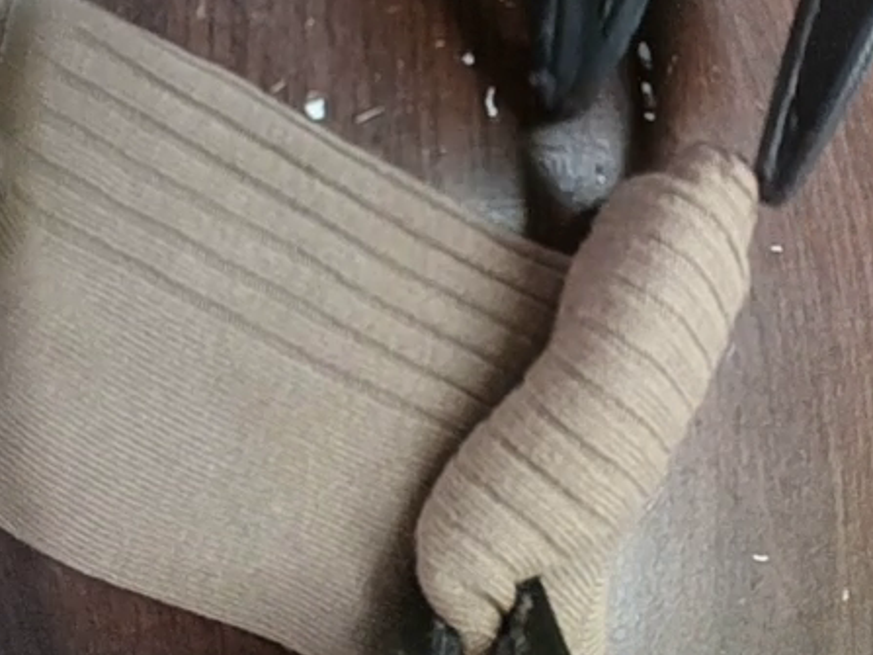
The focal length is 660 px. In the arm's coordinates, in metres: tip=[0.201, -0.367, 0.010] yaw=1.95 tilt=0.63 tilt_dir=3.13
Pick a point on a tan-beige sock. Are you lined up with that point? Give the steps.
Tan-beige sock: at (172, 331)
Going straight down, the gripper lands at: (466, 585)
Gap right in the picture ≈ -0.047 m
Gap up in the picture ≈ 0.041 m
Picture right, in the arm's axes = (cos(yaw), sin(yaw)) = (cos(1.95), sin(1.95)) = (-0.370, 0.929)
Picture up, in the arm's axes = (-sin(yaw), cos(yaw)) = (-0.929, -0.370)
Move = gap right · picture right + gap up · picture up = -0.047 · (-0.370, 0.929) + 0.041 · (-0.929, -0.370) = (-0.021, -0.059) m
Goal = tip + move = (0.201, -0.367) + (-0.021, -0.059) = (0.180, -0.426) m
Length of the move = √((-0.021)² + (-0.059)²) = 0.063 m
Lined up (within 0.02 m)? 0.063 ≥ 0.02, so no
